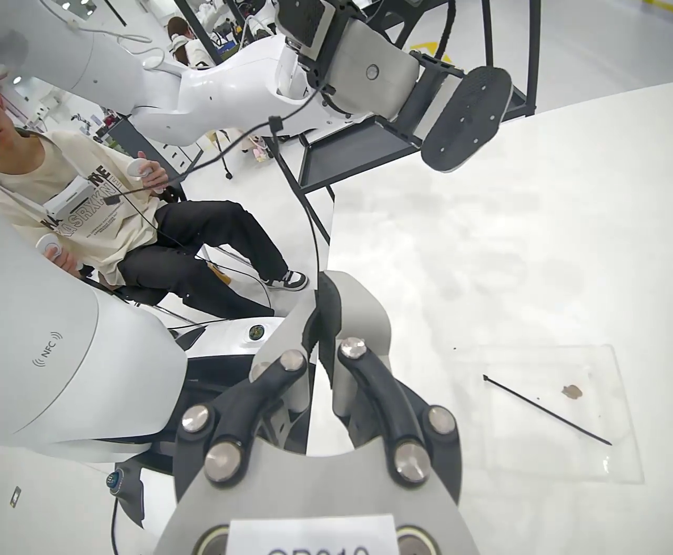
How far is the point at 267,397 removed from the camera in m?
0.073

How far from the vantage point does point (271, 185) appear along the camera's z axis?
159.8cm

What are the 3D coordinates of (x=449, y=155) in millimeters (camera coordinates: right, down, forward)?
(75, -71, 152)

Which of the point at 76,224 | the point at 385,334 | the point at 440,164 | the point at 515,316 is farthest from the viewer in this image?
the point at 76,224

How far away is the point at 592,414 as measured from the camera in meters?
0.182

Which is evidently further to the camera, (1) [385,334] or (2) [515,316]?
(2) [515,316]

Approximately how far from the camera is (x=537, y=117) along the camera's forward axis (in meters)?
0.360

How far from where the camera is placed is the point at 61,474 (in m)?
1.112

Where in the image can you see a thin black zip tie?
[313,220]

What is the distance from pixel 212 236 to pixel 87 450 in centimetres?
59.4

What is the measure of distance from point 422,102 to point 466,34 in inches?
90.62

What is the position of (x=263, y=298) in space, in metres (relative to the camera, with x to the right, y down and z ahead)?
(-0.262, 0.109, 1.061)

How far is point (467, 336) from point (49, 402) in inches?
17.65

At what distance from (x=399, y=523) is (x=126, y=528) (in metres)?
1.380

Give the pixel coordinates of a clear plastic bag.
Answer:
(610, 462)

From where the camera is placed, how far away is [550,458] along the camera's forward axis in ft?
0.588

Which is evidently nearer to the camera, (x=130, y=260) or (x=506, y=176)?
(x=506, y=176)

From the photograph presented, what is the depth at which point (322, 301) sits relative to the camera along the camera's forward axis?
101 mm

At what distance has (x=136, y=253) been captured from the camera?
71.5cm
